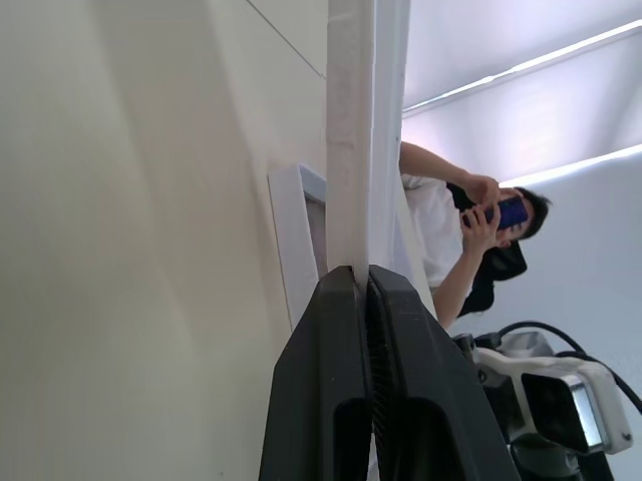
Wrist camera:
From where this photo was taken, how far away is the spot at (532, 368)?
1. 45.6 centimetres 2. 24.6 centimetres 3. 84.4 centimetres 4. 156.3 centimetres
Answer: 2. 24.6 centimetres
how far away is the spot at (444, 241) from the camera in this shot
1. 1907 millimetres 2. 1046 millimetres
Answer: 2. 1046 millimetres
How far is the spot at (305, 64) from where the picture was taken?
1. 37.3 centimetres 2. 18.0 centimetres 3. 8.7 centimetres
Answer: 1. 37.3 centimetres
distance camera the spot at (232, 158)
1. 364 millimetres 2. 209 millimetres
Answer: 2. 209 millimetres
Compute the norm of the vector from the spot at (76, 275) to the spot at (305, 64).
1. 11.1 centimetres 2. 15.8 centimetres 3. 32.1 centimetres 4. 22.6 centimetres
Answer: 3. 32.1 centimetres
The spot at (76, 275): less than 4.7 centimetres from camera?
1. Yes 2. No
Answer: 2. No
